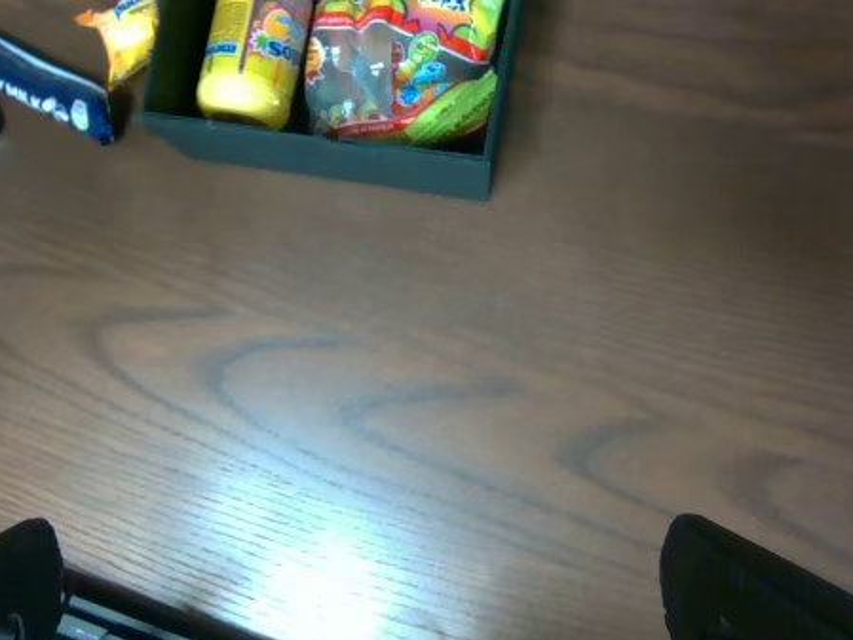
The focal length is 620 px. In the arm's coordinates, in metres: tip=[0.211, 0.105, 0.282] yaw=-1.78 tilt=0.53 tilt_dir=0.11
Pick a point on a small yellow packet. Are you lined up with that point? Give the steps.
Small yellow packet: at (132, 37)
Where the gripper would land: (439, 427)
Gap right in the image: about -0.191 m
Gap up in the image: about 0.247 m
Image right, in the arm's axes = (cos(yaw), sin(yaw)) = (cos(-1.78), sin(-1.78)) = (-0.208, -0.978)
Image up, in the arm's axes = (-sin(yaw), cos(yaw)) = (0.978, -0.208)
Move = gap right * image right + gap up * image up = -0.191 * (-0.208, -0.978) + 0.247 * (0.978, -0.208) = (0.281, 0.135) m
Target = tip + move = (0.211, 0.105) + (0.281, 0.135) = (0.492, 0.240) m
Distance to move = sqrt(0.281^2 + 0.135^2) = 0.312 m
Lined up (within 0.02 m)? 0.312 >= 0.02, so no
